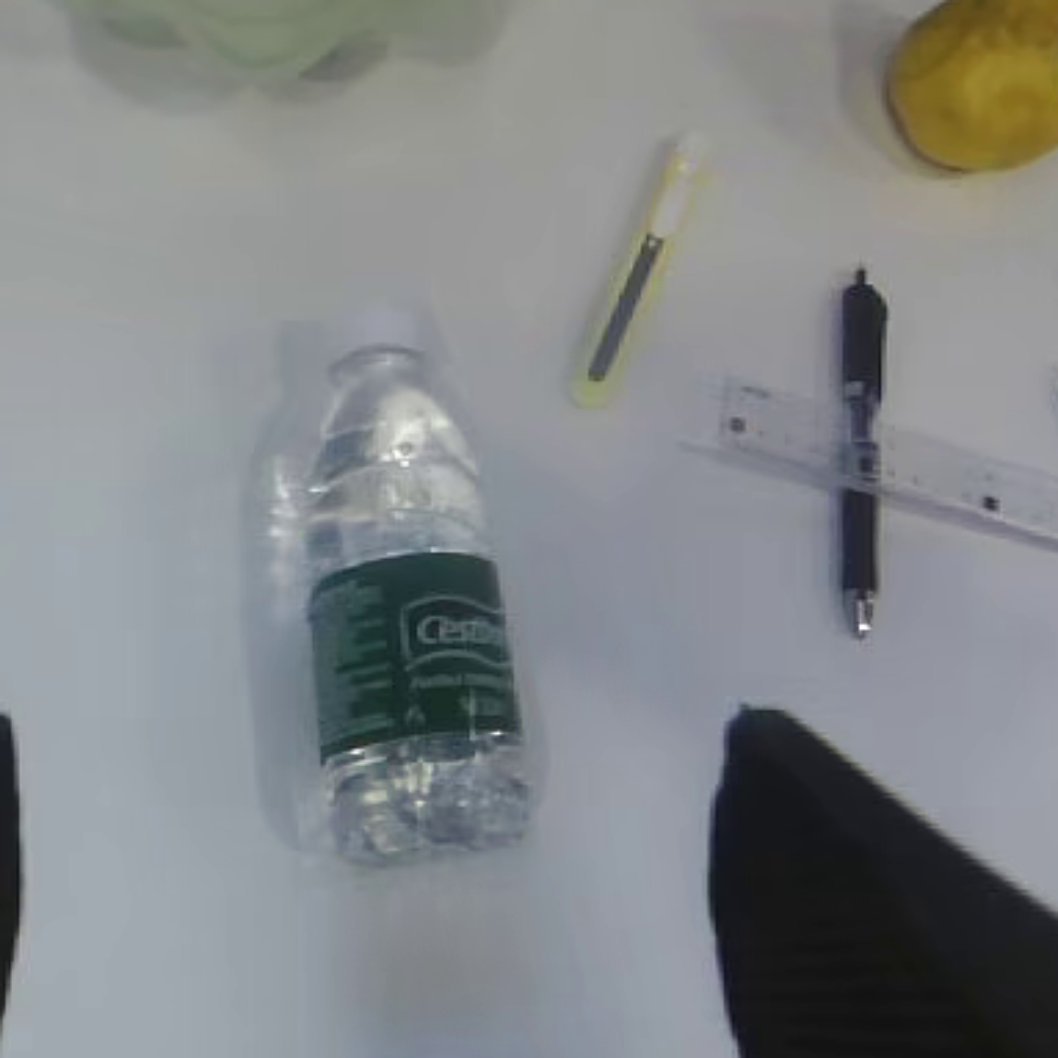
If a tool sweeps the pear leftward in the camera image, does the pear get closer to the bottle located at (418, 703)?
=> yes
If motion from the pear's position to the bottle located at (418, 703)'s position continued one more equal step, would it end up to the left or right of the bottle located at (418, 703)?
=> left
